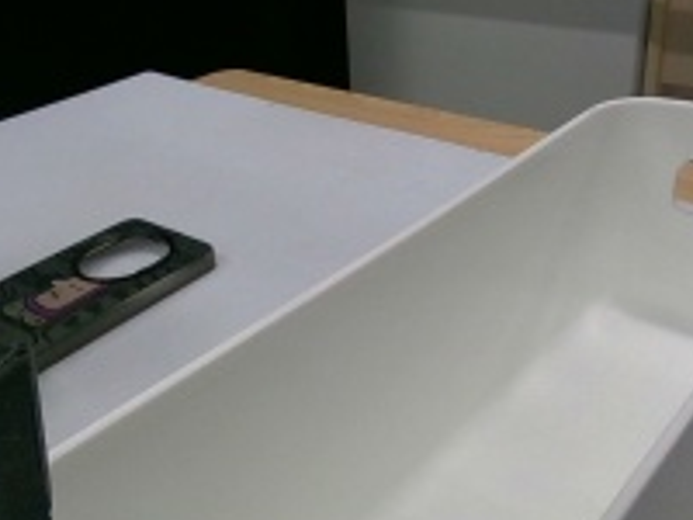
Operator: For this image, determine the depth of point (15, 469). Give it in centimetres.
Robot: The depth is 7.8 cm.
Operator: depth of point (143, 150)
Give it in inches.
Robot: The camera is 22.8 in from point (143, 150).
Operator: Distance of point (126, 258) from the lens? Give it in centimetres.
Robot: 42.2 cm from the camera.
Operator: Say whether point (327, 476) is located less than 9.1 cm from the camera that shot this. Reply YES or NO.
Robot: NO
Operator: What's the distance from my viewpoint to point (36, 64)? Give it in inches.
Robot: 47.2 in.
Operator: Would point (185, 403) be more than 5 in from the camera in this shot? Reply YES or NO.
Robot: YES
